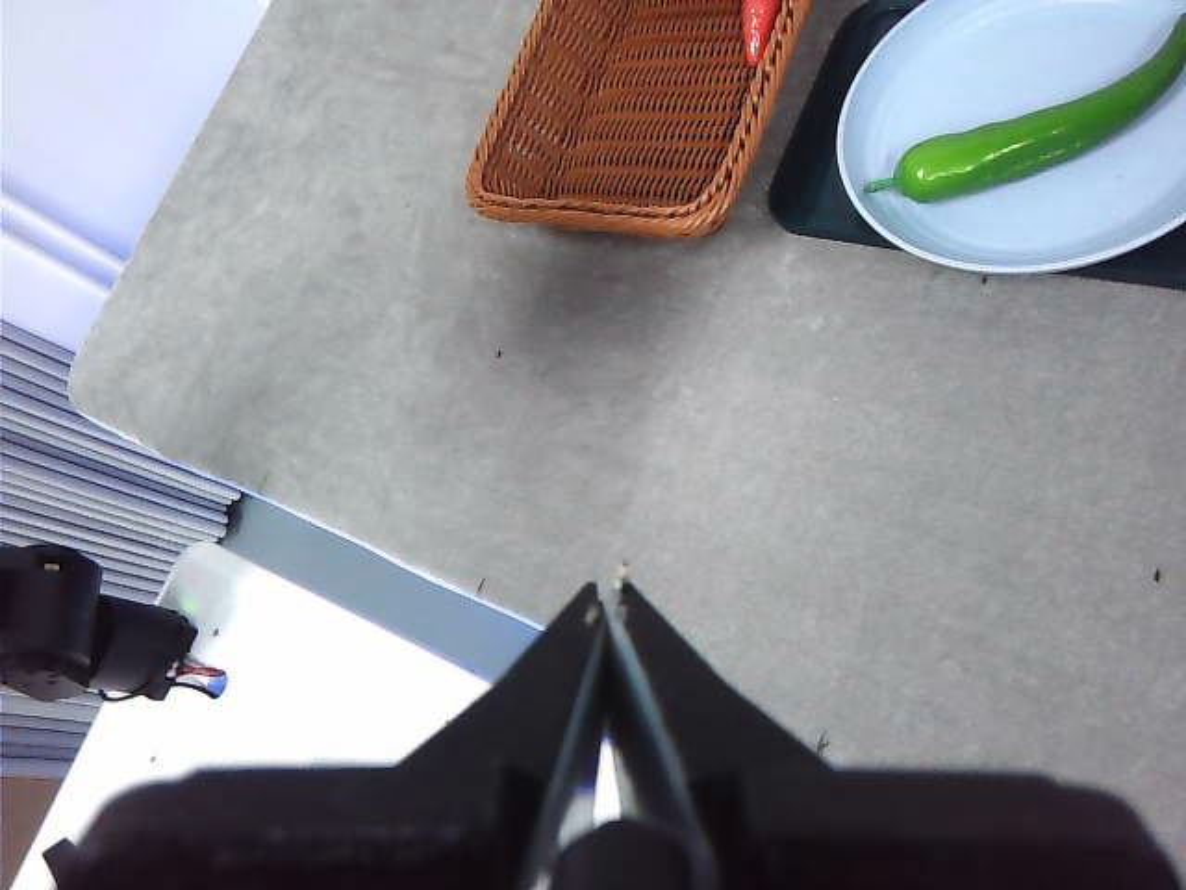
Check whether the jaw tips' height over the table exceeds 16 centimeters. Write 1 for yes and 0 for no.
1
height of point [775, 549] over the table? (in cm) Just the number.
0
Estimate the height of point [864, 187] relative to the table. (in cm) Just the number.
2
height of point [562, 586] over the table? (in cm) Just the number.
0
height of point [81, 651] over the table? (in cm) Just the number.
10
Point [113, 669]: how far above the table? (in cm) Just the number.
5
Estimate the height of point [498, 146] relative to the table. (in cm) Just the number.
6
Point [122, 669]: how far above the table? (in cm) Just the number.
5
